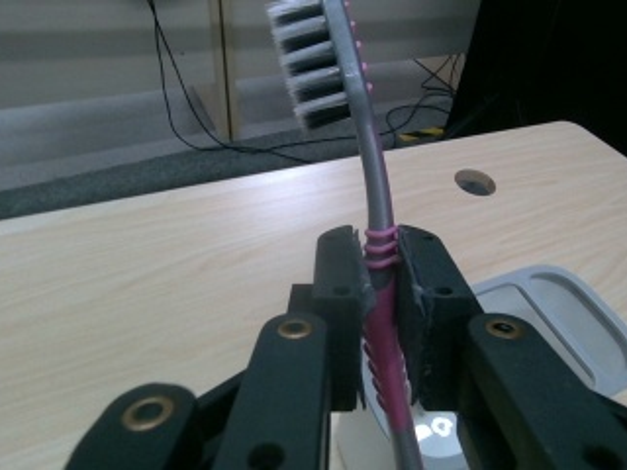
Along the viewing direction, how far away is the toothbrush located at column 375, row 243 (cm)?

Approximately 10 cm.

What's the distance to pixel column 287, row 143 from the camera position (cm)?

About 167 cm from the camera.

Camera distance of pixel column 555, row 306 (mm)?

That's 240 mm.

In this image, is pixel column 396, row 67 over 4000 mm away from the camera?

No

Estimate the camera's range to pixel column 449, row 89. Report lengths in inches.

It's 79 in away.

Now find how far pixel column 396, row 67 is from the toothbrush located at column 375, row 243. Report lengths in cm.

About 202 cm apart.

